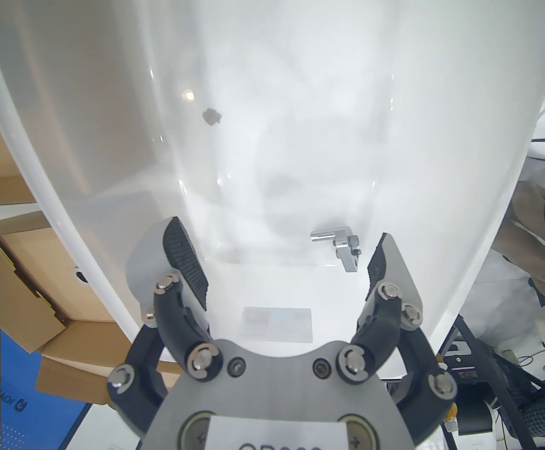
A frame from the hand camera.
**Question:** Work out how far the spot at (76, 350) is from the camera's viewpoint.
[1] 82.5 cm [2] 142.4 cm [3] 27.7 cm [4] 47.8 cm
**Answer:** [3]

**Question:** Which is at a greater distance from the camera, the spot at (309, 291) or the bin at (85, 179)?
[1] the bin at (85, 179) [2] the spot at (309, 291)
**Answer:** [2]

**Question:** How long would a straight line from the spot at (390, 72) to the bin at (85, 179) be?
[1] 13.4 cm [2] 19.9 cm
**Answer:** [2]

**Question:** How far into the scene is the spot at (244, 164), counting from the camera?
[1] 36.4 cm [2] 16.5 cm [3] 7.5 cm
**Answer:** [2]

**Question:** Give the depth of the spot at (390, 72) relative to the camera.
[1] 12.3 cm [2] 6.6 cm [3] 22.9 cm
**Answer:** [1]

